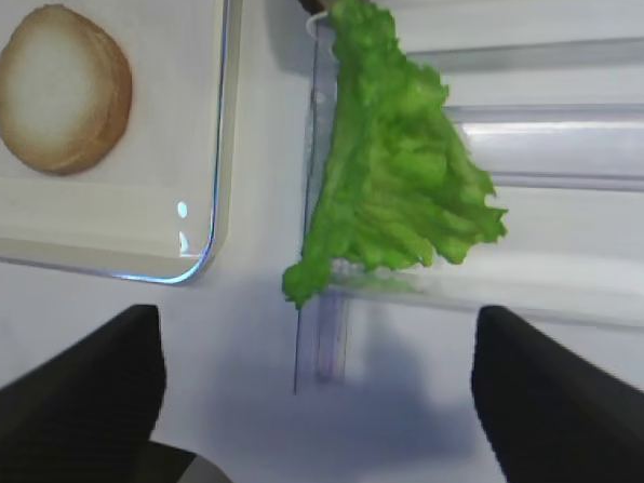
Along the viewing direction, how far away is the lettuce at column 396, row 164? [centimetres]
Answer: approximately 18.0 cm
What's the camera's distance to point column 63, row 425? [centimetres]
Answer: approximately 7.9 cm
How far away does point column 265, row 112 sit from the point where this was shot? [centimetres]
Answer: approximately 27.9 cm
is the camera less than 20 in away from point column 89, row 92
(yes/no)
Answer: yes
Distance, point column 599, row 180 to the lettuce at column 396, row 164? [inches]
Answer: approximately 3.9 in
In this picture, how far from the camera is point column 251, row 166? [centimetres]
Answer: approximately 28.3 cm
